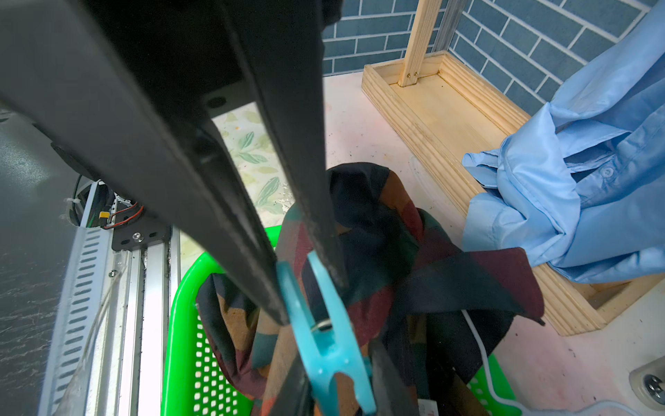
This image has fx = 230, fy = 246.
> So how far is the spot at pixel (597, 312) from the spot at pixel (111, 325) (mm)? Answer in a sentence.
In the real scene, the spot at pixel (597, 312) and the spot at pixel (111, 325) are separated by 584 mm, point to point.
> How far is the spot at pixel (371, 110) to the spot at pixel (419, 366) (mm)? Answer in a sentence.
The vector from the spot at pixel (371, 110) to the spot at pixel (419, 366) has a length of 478 mm.
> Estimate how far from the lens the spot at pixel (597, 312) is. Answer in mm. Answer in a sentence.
The camera is separated from the spot at pixel (597, 312) by 278 mm.
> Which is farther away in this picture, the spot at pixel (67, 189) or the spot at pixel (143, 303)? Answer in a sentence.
Looking at the spot at pixel (67, 189) and the spot at pixel (143, 303), the one further back is the spot at pixel (67, 189).
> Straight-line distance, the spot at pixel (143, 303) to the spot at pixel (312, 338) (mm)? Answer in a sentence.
The spot at pixel (312, 338) lies at a distance from the spot at pixel (143, 303) of about 338 mm.
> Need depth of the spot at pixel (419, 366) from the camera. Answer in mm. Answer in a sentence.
The spot at pixel (419, 366) sits 193 mm from the camera.
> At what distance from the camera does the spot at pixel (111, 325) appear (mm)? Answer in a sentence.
By my estimate, the spot at pixel (111, 325) is 283 mm from the camera.
